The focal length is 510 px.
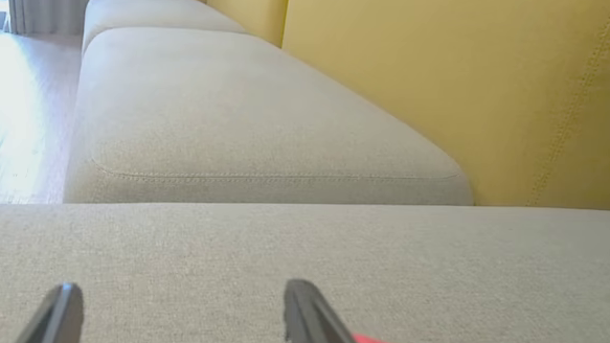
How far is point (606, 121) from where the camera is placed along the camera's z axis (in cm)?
75.4

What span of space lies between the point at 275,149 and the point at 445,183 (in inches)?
9.86

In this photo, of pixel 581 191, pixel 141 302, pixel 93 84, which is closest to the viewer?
pixel 141 302

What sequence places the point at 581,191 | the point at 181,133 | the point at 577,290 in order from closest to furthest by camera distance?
the point at 577,290, the point at 181,133, the point at 581,191

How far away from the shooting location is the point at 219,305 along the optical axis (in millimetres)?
317

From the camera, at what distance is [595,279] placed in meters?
0.43

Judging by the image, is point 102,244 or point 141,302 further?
point 102,244

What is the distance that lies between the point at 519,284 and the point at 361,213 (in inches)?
5.85

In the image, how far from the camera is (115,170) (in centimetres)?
62.3

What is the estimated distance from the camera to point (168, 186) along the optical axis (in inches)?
24.65

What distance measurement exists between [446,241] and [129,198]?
14.29 inches

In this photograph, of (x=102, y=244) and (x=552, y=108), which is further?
(x=552, y=108)

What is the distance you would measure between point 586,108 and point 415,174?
0.693 ft

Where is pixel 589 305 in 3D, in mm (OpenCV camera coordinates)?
(194, 95, 394)

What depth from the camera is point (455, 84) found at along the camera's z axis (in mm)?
923

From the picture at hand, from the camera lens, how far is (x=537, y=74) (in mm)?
780

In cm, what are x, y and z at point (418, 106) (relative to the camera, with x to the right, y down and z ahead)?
(19.2, -11.2, 100.9)

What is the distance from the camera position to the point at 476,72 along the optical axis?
2.896 feet

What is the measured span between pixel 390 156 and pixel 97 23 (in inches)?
55.00

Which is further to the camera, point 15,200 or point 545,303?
point 15,200

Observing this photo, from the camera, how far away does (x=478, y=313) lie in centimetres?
36.0

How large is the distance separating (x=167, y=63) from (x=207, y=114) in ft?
1.22

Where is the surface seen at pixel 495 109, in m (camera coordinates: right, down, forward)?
(0.264, -0.084, 0.836)
